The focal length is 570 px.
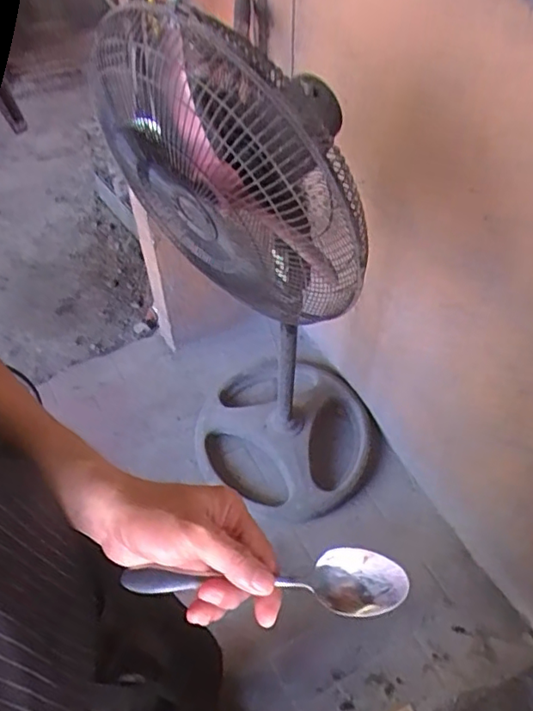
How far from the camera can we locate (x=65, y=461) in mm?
410

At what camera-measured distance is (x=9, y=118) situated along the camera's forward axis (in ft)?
7.53

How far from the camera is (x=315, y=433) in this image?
1.60 metres

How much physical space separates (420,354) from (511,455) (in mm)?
275

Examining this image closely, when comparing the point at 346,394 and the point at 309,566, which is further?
the point at 346,394

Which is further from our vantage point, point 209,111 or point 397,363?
point 397,363

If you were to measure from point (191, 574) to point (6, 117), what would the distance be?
2401 millimetres

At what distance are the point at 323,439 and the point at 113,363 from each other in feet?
2.18

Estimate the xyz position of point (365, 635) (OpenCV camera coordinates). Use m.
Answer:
(0.226, 0.638, 1.308)

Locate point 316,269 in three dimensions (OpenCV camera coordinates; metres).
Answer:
(0.065, -0.110, 0.735)

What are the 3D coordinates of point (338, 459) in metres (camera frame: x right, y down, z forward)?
(0.196, 0.282, 1.563)

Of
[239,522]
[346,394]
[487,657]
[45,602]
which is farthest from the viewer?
[346,394]

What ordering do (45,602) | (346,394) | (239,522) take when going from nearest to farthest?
1. (45,602)
2. (239,522)
3. (346,394)

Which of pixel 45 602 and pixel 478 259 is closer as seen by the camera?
pixel 45 602

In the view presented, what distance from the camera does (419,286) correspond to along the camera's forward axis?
45.05 inches

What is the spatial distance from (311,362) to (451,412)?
0.56 metres

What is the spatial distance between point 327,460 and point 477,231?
0.82 meters

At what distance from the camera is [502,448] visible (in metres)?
1.14

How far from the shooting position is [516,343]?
39.74 inches

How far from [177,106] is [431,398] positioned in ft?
2.90

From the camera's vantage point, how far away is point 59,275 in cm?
198.8

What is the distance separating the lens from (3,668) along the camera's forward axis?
12.48 inches

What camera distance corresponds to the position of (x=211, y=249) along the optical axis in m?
0.82
